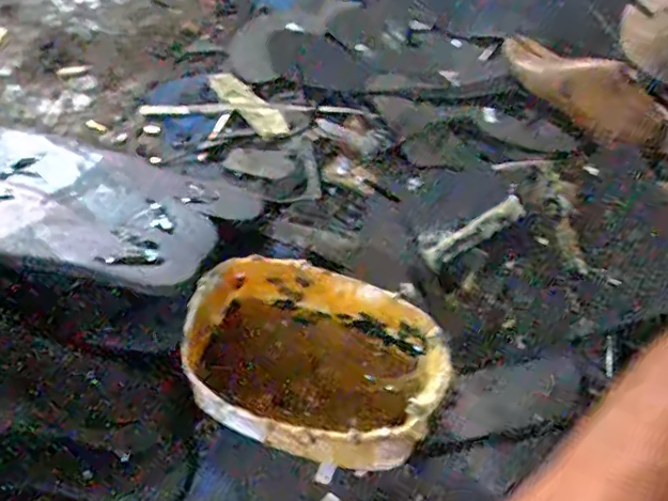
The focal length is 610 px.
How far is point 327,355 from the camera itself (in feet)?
1.736

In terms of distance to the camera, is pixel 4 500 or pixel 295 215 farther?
pixel 295 215

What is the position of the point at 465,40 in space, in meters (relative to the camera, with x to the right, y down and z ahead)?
(0.174, -0.280, 0.812)

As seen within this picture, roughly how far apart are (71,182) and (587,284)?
0.507 meters

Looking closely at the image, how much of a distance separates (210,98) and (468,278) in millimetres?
374

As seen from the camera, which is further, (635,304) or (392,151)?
(392,151)

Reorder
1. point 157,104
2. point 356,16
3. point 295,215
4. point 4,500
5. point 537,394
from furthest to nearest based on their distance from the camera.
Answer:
point 356,16 > point 157,104 > point 295,215 > point 537,394 > point 4,500

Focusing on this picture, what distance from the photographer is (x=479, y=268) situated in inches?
23.33

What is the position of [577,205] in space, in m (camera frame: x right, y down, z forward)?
(0.247, -0.045, 0.621)

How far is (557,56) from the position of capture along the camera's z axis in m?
0.730

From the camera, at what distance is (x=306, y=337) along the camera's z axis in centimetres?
53.2

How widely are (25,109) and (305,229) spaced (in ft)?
1.190

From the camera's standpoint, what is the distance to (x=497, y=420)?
55.3 centimetres

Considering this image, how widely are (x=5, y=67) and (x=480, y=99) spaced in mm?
581

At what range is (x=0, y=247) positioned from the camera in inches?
18.82

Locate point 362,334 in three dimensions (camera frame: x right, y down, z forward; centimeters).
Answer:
(2.5, 7.4, 53.2)

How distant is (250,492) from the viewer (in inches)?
19.67

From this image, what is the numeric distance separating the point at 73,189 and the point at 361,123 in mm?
323

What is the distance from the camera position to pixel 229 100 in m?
0.725

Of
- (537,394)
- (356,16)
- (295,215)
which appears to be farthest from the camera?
(356,16)

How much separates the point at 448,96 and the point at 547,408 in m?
0.404

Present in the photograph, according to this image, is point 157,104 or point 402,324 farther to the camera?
point 157,104

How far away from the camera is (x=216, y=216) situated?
1.893ft
